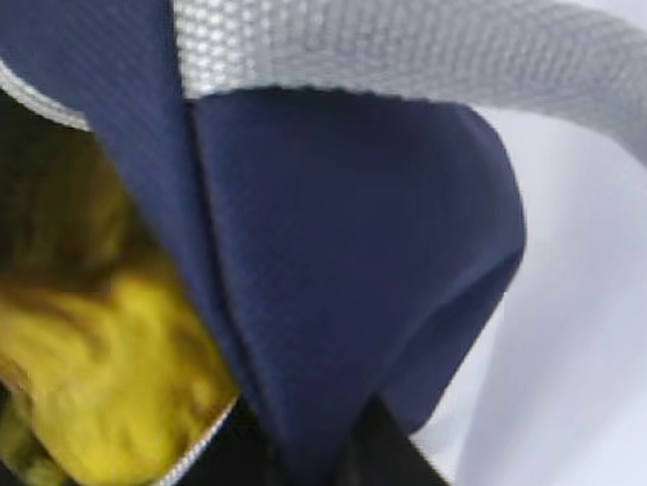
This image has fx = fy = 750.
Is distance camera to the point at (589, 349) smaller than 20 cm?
nope
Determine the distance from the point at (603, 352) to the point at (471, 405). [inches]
Looks like 2.3 in.
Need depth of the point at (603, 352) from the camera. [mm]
Somewhere near 323 mm.
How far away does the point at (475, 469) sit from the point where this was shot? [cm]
About 32.6 cm.
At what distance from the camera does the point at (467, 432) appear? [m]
Depth: 0.327 m.
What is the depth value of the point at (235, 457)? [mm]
Roughly 85 mm.
